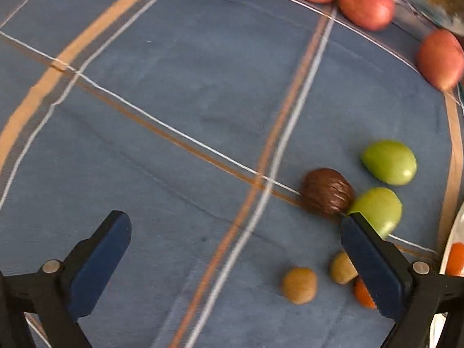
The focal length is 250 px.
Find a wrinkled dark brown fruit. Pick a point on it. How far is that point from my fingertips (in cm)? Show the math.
Where the fingertips would meet: pixel (232, 203), depth ≈ 13.1 cm
Wrinkled dark brown fruit: pixel (326, 193), depth ≈ 16.3 cm
Ahead = object depth - fingertip depth = 16.3 - 13.1 = 3.2 cm
Right of the fingertips ≈ 6.5 cm
Down from the fingertips ≈ 0.4 cm
Straight-line distance = √(ahead² + right² + down²) = √(3.2² + 6.5² + 0.4²) = 7.3 cm
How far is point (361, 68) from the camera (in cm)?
24.2
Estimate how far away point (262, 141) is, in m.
0.20
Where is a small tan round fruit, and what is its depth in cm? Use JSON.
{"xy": [299, 282], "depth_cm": 14.1}
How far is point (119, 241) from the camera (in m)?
0.09
